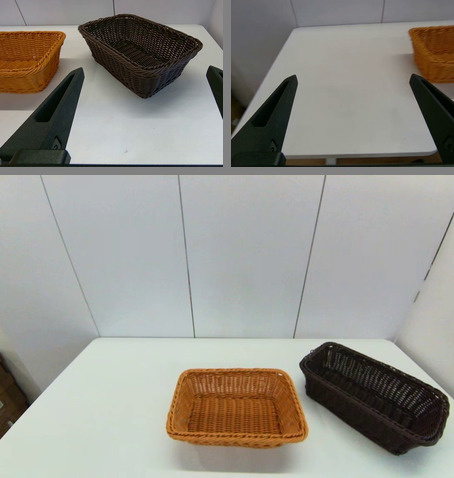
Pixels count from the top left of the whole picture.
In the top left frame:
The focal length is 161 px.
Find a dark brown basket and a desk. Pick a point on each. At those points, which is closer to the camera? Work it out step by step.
Dark brown basket: at (142, 53), depth ~ 48.2 cm
Desk: at (110, 127), depth ~ 30.0 cm
Compare the depths: 30.0 < 48.2
Closer: desk
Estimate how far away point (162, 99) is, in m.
0.350
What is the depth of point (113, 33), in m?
0.510
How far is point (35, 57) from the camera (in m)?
0.469
